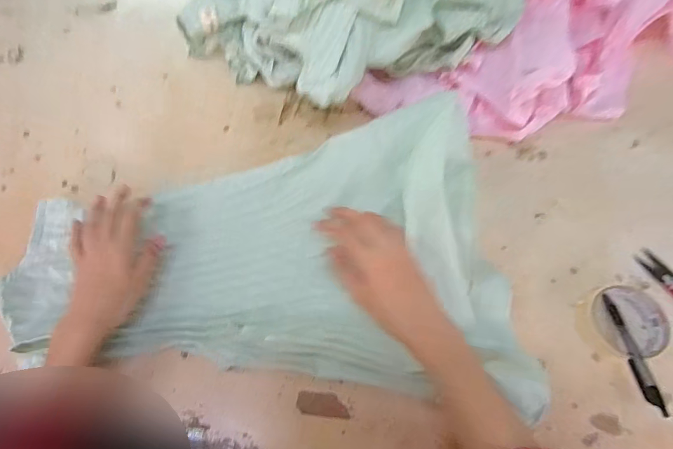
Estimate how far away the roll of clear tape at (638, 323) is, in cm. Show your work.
Opposite edges: (594, 321), (668, 321)
True span across the view ≈ 8.4 cm
Span in pixels = 668 - 594 = 74 px
Focal length ≈ 370 px
Distance from the camera = focal length × true span / span in pixels = 370 × 8.4 / 74 = 42.0 cm
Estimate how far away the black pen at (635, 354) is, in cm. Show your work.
Opposite edges: (602, 292), (662, 416)
True span across the view ≈ 14.8 cm
Span in pixels = √((662 - 602)² + (416 - 292)²) = 138 px
Distance from the camera = focal length × true span / span in pixels = 370 × 14.8 / 138 = 39.7 cm
